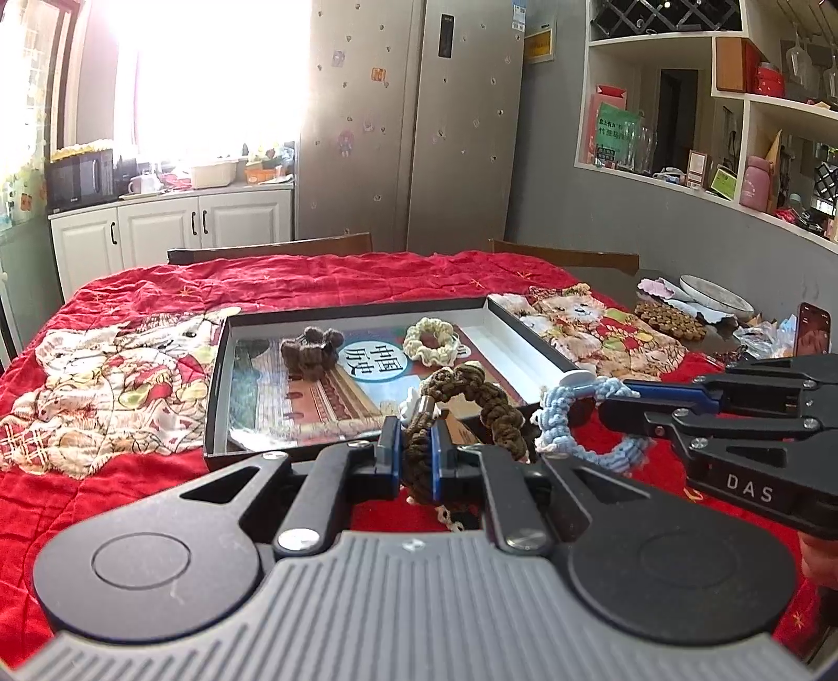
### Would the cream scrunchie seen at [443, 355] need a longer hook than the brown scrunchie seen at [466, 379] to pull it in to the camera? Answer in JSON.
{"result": "yes"}

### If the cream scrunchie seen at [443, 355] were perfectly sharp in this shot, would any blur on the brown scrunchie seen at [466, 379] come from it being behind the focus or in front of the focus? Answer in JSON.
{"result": "in front of the focus"}

